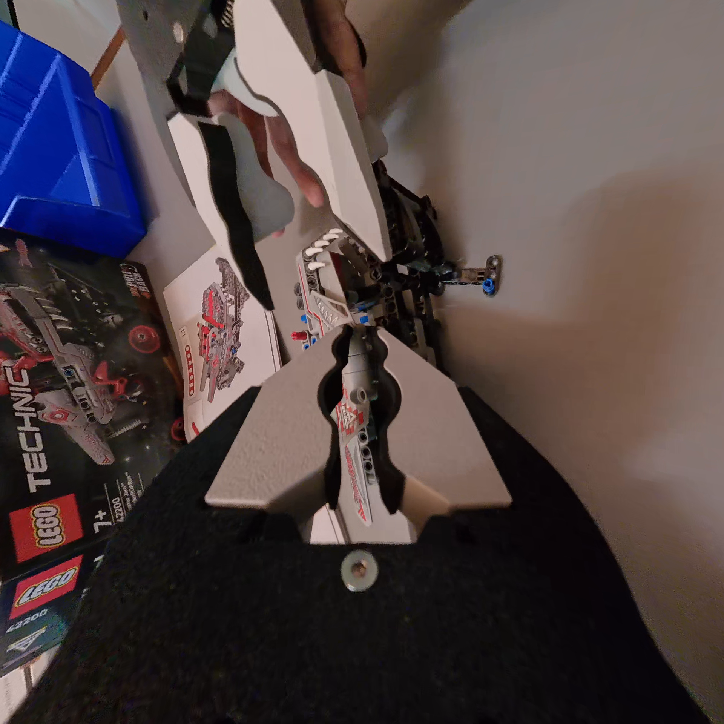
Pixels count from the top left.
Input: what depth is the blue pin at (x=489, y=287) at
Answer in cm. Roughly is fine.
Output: 17 centimetres
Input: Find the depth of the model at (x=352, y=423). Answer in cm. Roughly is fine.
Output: 15 centimetres
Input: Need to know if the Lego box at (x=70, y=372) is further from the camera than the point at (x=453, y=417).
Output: yes
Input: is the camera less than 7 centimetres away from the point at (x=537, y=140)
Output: no
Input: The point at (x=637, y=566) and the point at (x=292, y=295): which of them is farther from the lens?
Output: the point at (x=292, y=295)
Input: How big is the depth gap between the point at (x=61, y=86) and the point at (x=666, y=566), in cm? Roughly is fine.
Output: 19 centimetres
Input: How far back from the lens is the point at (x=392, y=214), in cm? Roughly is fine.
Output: 15 centimetres
